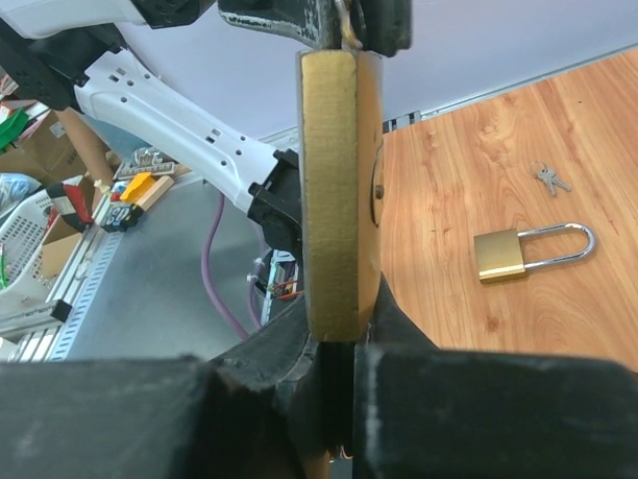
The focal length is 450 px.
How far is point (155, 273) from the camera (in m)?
0.689
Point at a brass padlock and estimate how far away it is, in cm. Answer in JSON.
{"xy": [504, 265], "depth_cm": 44.4}
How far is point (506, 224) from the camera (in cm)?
49.1
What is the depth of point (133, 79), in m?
0.426
